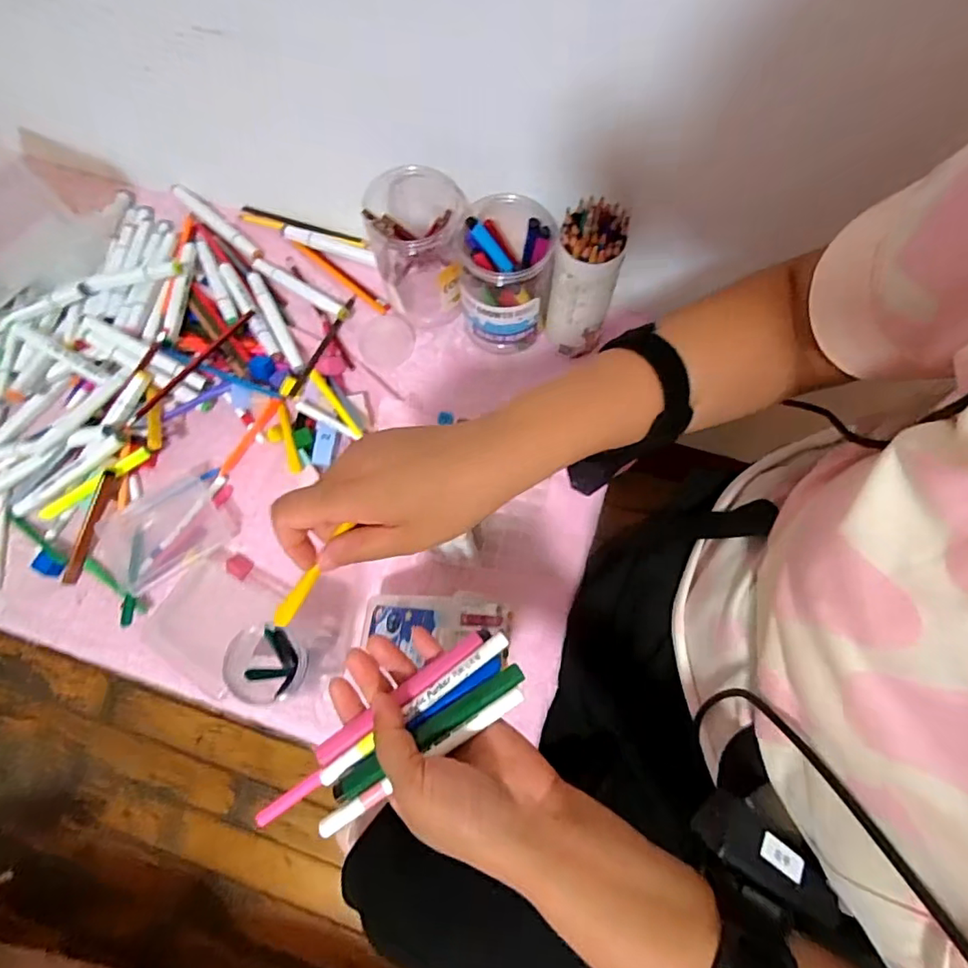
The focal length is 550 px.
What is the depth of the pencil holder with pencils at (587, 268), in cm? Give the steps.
Edges: (604, 198), (566, 356)
True size ≈ 16.8 cm
Apparent size = √((604 − 566)² + (356 − 198)²) = 163 px
Depth = focal length × true size ÷ apparent size = 550 × 16.8 ÷ 163 = 56.7 cm
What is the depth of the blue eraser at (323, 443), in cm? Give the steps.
Edges: (326, 425), (320, 469)
True size ≈ 4.9 cm
Apparent size = √((326 − 320)² + (469 − 425)²) = 44 px
Depth = focal length × true size ÷ apparent size = 550 × 4.9 ÷ 44 = 61.2 cm
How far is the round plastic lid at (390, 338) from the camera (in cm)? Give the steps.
Edges: (387, 313), (387, 372)
True size ≈ 7.0 cm
Apparent size = 372 − 313 = 59 px
Depth = focal length × true size ÷ apparent size = 550 × 7.0 ÷ 59 = 65.3 cm
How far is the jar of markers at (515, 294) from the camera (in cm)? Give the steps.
Edges: (515, 194), (495, 350)
True size ≈ 17.4 cm
Apparent size = √((515 − 495)² + (350 − 194)²) = 157 px
Depth = focal length × true size ÷ apparent size = 550 × 17.4 ÷ 157 = 61.0 cm
